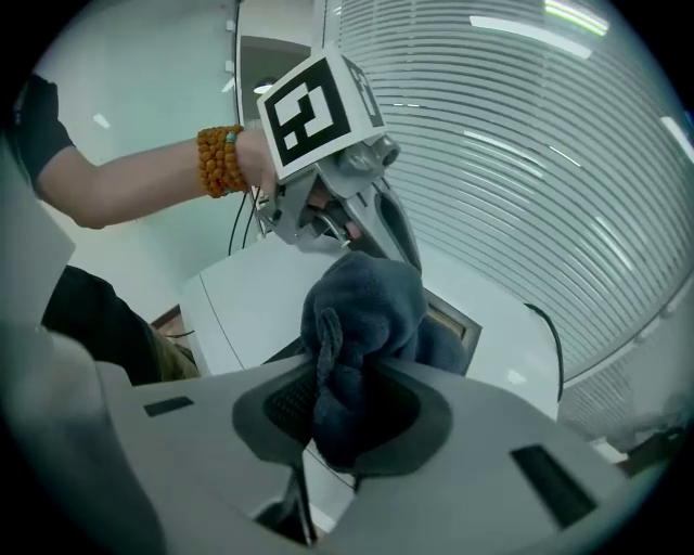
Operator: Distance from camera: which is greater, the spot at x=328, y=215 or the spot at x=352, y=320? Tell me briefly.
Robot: I'd go with the spot at x=328, y=215.
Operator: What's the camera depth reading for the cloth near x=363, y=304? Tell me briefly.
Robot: The camera is 3.7 inches from the cloth near x=363, y=304.
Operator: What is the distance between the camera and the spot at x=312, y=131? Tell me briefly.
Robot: Its depth is about 2.8 inches.
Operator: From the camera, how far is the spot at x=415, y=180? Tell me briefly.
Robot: It's 14.3 inches away.
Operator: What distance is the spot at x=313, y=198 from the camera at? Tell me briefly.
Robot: Roughly 4.4 inches.
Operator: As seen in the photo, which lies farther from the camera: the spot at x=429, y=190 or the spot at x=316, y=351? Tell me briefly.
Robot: The spot at x=429, y=190 is further away.
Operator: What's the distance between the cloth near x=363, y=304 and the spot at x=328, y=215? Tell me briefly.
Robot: Approximately 2.8 inches.
